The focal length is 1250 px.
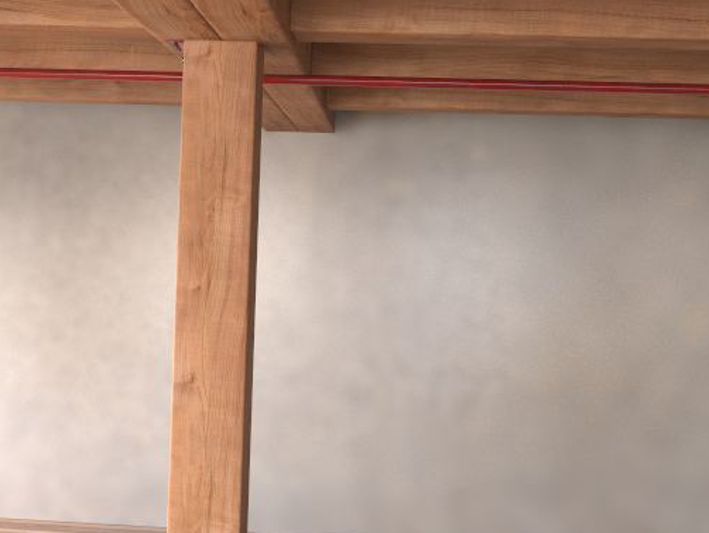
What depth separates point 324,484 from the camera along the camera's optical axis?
964 centimetres

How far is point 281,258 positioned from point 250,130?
472cm

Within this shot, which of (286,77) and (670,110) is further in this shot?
(670,110)

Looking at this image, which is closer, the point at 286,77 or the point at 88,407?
the point at 286,77

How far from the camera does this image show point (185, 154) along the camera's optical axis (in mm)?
4904

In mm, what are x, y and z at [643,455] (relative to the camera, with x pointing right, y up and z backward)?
(2147, -1409, -9576)

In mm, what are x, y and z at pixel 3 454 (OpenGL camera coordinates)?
(-2748, -1473, -9691)

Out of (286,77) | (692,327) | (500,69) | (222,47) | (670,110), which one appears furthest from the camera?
(692,327)

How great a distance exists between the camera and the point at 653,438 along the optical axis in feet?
31.4

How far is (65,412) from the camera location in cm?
967

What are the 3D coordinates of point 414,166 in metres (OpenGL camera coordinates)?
(0.45, 0.76, -9.55)

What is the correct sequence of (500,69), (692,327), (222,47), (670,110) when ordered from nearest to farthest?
(222,47)
(500,69)
(670,110)
(692,327)

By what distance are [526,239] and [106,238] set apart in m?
3.22

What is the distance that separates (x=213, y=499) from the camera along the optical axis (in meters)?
4.94

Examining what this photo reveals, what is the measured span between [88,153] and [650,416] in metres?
4.71

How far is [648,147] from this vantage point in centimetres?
951

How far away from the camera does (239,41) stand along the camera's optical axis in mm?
4888

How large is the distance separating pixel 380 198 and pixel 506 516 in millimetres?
2577

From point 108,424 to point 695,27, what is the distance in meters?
6.18

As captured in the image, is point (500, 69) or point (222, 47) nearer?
point (222, 47)

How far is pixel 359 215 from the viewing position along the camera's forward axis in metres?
9.57

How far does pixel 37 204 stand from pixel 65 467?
206 centimetres

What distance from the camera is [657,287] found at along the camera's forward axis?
9.53 m
